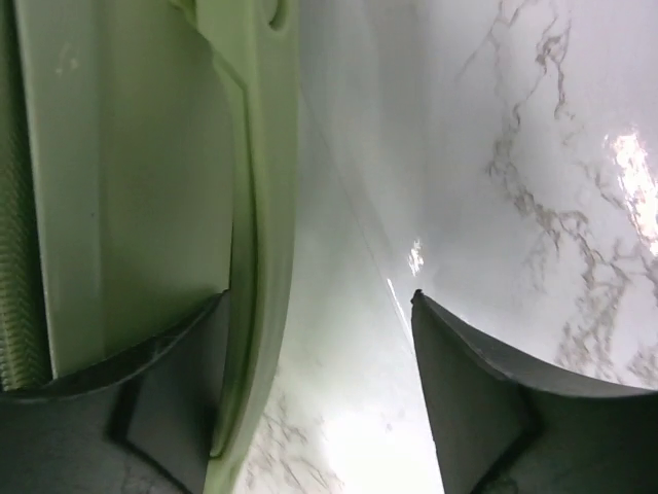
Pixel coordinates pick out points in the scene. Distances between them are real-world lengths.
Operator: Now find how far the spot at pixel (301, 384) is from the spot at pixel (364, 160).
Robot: 4.7 inches
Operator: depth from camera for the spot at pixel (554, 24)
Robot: 4.9 inches
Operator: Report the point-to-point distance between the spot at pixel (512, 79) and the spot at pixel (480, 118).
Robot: 0.6 inches
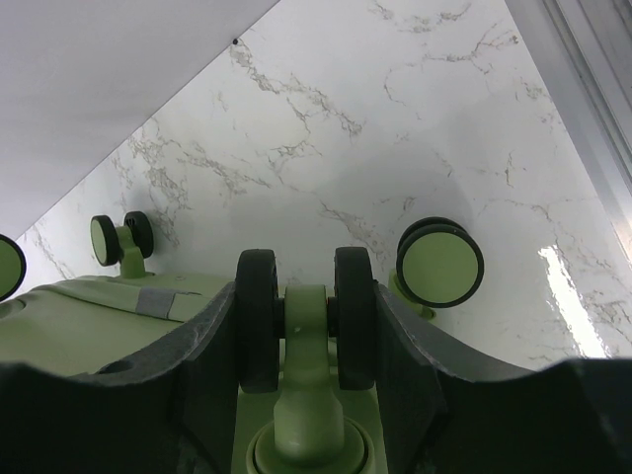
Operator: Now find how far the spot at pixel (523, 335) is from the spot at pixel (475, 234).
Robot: 3.2 inches
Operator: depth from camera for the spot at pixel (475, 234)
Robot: 11.1 inches
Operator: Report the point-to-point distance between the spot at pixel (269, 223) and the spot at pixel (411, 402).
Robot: 11.6 inches
